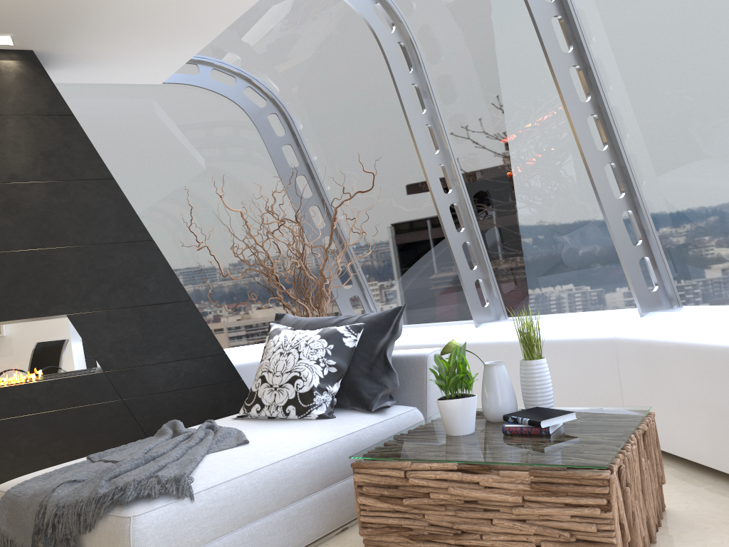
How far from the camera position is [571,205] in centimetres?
408

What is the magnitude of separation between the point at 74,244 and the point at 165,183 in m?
1.30

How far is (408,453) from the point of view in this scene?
238 cm

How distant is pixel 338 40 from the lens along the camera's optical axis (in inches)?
189

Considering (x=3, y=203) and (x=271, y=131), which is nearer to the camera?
(x=3, y=203)

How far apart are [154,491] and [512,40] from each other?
10.8 ft

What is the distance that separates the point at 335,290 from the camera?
225 inches

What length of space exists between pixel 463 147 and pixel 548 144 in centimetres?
66

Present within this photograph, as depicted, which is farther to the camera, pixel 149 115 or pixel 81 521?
pixel 149 115

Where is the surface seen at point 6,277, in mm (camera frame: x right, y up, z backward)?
(-2242, -25, -3956)

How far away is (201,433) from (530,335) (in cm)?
151

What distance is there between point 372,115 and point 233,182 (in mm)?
1380

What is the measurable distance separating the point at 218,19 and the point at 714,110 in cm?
291

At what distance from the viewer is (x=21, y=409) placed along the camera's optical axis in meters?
3.93

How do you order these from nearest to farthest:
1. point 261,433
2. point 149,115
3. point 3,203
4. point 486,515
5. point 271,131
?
point 486,515
point 261,433
point 3,203
point 149,115
point 271,131

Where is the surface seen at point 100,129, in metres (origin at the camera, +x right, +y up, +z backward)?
(-2.14, 1.17, -5.11)

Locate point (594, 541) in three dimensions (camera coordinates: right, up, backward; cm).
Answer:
(72, -83, -196)

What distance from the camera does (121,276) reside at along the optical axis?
4207mm

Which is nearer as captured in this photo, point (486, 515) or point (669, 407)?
point (486, 515)

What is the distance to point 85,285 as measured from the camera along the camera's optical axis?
412 cm

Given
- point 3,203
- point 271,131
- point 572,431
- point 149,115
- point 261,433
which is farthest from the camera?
point 271,131

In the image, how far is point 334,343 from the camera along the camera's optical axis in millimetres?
3355

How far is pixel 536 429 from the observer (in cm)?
240
